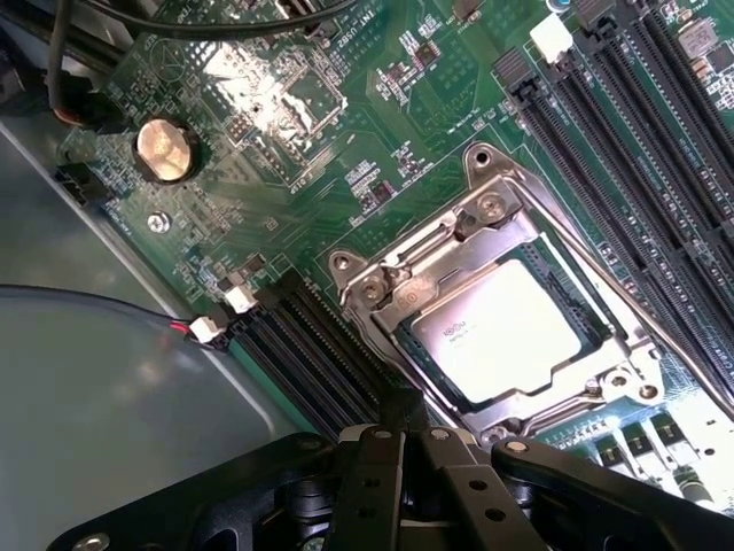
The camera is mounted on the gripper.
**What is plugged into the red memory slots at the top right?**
Those slots are black, and they look empty.

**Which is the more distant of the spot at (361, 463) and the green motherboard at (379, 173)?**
The green motherboard at (379, 173).

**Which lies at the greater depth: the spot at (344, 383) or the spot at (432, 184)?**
The spot at (344, 383).

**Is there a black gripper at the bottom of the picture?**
Yes, a black gripper reaches in from the bottom edge.

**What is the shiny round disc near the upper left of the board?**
It is a coin cell battery in a black holder.

